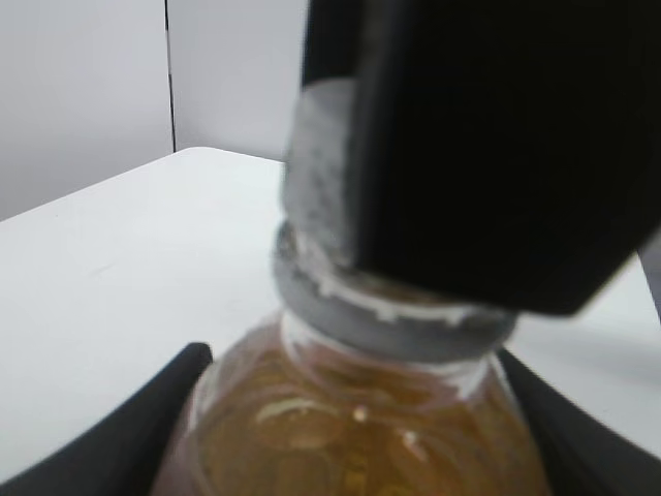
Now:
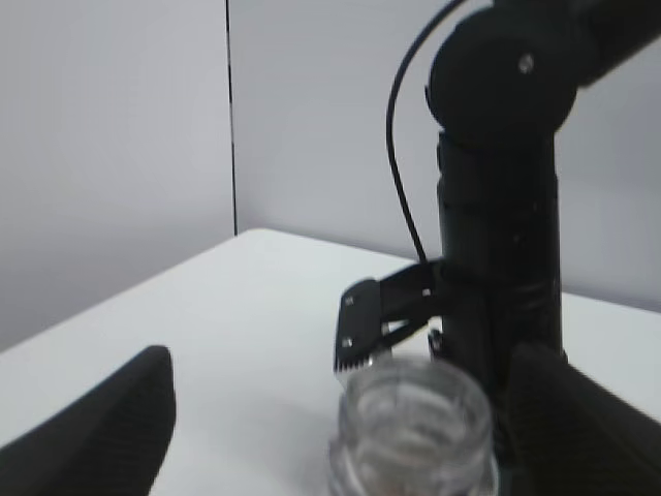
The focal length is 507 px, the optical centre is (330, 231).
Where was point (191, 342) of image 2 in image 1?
[120, 254]
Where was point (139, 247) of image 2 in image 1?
[64, 162]
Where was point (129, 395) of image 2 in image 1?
on the gripper
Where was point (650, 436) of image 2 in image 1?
on the gripper
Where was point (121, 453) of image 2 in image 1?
on the gripper
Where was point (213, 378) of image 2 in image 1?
[144, 289]
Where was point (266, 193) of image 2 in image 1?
[206, 109]
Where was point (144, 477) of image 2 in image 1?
on the gripper
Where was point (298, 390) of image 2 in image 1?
[236, 299]
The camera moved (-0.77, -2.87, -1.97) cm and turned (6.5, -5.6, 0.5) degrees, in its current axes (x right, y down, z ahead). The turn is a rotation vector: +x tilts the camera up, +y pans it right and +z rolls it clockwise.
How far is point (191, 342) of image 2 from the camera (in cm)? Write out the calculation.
Same point in image 1: (120, 254)
Lens distortion: small
Corrected for the turn = (120, 254) rotated by (-6.5, 5.6, -0.5) degrees = (174, 312)
Disparity in y = 312 - 342 = -30 px
Pixels from centre = 312 - 231 = 81 px
Depth = (focal length * move down - pixels from centre * move ahead) / disparity = (507 * (-2.87) - 81 * (-1.97)) / (-30) = (-1455.09 - (-159.57)) / (-30) = -1295.52 / (-30) = 43.2 cm
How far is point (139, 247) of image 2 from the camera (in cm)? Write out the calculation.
Same point in image 1: (64, 162)
Lens distortion: small
Corrected for the turn = (64, 162) rotated by (-6.5, 5.6, -0.5) degrees = (126, 224)
Disparity in y = 224 - 247 = -23 px
Pixels from centre = 224 - 231 = -7 px
Depth = (focal length * move down - pixels from centre * move ahead) / disparity = (507 * (-2.87) - (-7) * (-1.97)) / (-23) = (-1455.09 - 13.79) / (-23) = -1468.88 / (-23) = 63.9 cm
